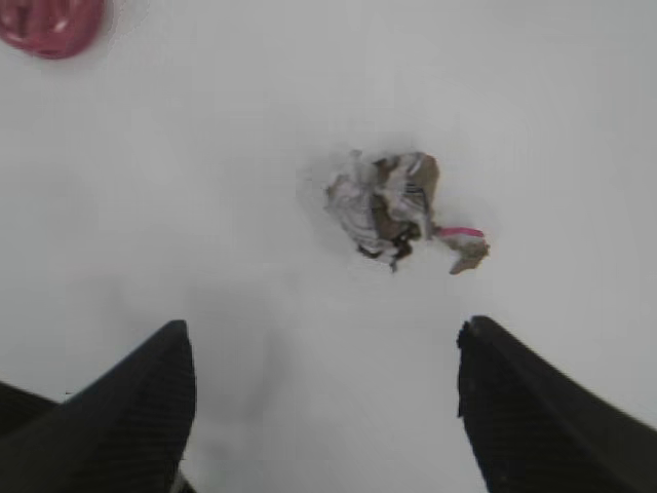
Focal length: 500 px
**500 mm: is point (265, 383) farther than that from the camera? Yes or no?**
no

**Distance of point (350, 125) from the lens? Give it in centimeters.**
19.7 cm

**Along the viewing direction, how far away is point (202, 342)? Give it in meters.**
0.202 m

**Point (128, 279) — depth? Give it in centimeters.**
19.7 cm

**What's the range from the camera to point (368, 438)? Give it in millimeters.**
214 mm

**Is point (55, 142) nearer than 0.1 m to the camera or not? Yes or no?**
no

